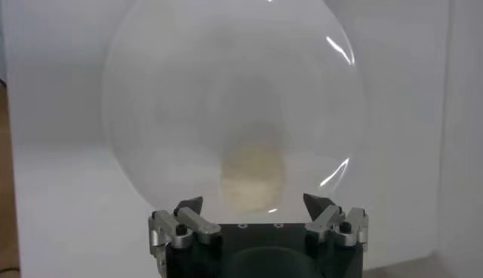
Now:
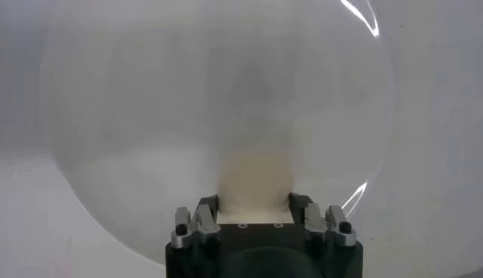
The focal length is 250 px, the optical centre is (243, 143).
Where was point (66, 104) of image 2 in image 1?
[118, 98]
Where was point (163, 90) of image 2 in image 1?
[189, 92]
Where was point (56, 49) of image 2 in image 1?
[117, 57]
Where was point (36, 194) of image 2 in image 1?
[85, 166]
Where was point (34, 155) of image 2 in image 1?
[87, 135]
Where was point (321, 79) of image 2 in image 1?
[309, 93]
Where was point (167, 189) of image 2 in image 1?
[186, 170]
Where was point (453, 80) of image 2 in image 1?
[410, 101]
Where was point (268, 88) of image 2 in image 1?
[268, 97]
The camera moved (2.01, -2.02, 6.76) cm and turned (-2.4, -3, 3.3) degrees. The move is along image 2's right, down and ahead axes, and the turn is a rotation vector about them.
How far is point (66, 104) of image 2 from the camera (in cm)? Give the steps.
Match in image 1: (118, 98)
Lens distortion: small
Corrected for the turn = (118, 98) rotated by (2.4, 3, -3.3) degrees = (130, 95)
Disparity in x = 130 - 66 = 64 px
Pixels from centre = 130 - 243 = -113 px
Depth = (focal length · move right - pixels from centre · move ahead) / disparity = (250 · 2.01 - (-113) · 6.76) / 64 = (502.5 - (-763.88)) / 64 = 1266.38 / 64 = 19.8 cm
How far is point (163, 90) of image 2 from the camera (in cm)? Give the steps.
Match in image 1: (189, 92)
Lens distortion: small
Corrected for the turn = (189, 92) rotated by (2.4, 3, -3.3) degrees = (199, 84)
Disparity in x = 199 - 163 = 36 px
Pixels from centre = 199 - 243 = -44 px
Depth = (focal length · move right - pixels from centre · move ahead) / disparity = (250 · 2.01 - (-44) · 6.76) / 36 = (502.5 - (-297.44)) / 36 = 799.94 / 36 = 22.2 cm
